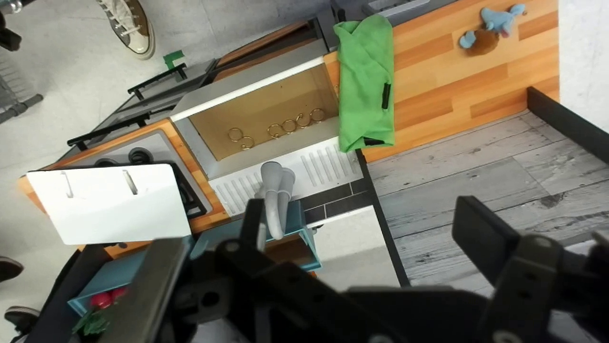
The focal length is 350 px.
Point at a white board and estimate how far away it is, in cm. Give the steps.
Pixel: (109, 204)
Edge pixels: (44, 209), (181, 200)
Apparent span = sqrt((181 - 44)^2 + (209 - 200)^2) = 137 px
True span ≈ 30.4 cm
Distance from the camera = focal length * true span / apparent span = 350 * 30.4 / 137 = 77.7 cm
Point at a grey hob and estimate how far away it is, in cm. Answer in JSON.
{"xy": [165, 148], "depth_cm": 72.2}
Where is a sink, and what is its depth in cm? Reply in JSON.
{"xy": [281, 148], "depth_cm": 79.0}
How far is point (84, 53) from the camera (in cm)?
121.2
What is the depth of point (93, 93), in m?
1.280
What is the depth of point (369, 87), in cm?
61.9
